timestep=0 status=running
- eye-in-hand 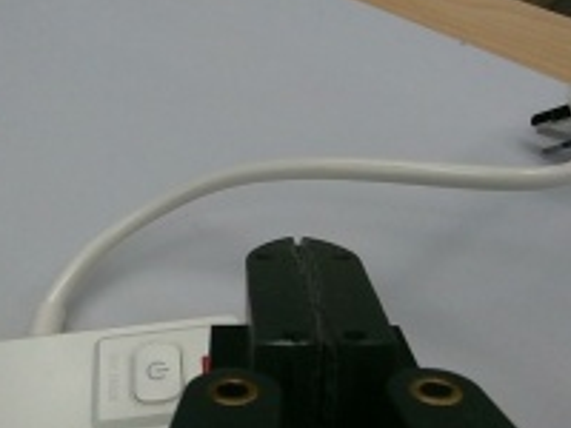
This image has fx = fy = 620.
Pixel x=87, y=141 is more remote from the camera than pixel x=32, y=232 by 3.8 cm.
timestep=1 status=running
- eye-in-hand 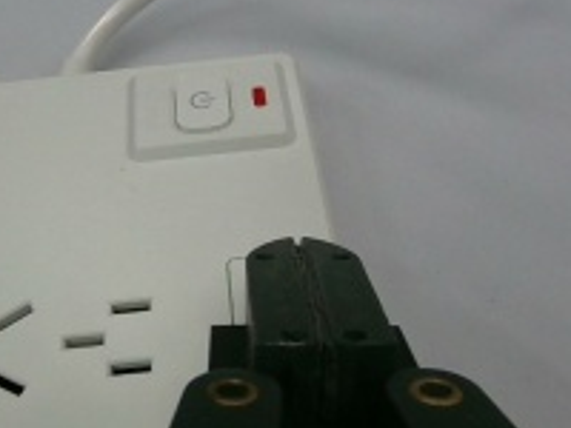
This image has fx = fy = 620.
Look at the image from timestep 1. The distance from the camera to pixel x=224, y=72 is 15.5 cm.
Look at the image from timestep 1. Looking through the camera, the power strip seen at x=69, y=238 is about 12.7 cm away.
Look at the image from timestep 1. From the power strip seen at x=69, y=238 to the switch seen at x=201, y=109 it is 4.3 cm.
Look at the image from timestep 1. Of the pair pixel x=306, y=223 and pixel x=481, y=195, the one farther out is pixel x=481, y=195.
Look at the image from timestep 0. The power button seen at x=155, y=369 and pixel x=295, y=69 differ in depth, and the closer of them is the power button seen at x=155, y=369.
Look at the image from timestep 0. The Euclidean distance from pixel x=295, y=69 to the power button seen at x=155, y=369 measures 18.6 cm.
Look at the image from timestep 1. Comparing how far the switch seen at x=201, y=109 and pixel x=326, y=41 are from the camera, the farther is pixel x=326, y=41.
